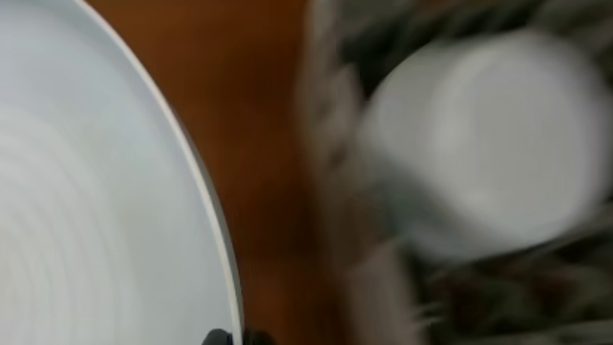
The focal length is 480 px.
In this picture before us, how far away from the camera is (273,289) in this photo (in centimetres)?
30.9

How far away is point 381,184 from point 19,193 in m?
0.165

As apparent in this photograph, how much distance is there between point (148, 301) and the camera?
0.370 feet

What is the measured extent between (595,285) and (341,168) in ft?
0.569

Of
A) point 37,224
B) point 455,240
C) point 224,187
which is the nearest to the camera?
point 37,224

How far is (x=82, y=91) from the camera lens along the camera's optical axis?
0.370 feet

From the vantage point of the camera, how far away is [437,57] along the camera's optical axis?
0.237 metres

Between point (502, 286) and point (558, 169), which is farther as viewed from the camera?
point (502, 286)

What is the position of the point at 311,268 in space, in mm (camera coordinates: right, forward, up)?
(2, 316, -63)

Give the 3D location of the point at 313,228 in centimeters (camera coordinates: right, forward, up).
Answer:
(0.3, 32.5, -3.8)

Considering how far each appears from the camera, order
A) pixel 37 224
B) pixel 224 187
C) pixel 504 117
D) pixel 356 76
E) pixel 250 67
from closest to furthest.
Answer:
pixel 37 224 < pixel 504 117 < pixel 356 76 < pixel 224 187 < pixel 250 67

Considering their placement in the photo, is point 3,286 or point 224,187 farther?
point 224,187

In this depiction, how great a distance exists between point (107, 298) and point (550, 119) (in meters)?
0.197

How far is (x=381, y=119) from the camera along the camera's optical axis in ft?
0.794

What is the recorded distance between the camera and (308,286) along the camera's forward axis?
12.26 inches

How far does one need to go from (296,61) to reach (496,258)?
19.0 centimetres

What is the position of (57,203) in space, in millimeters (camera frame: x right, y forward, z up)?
(-65, 118, -8)

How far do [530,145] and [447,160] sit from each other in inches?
1.41

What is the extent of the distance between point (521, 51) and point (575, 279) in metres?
0.161

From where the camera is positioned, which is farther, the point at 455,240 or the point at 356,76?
the point at 356,76

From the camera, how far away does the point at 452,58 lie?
0.750ft

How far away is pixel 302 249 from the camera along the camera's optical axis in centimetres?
31.9

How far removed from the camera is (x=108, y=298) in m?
0.116
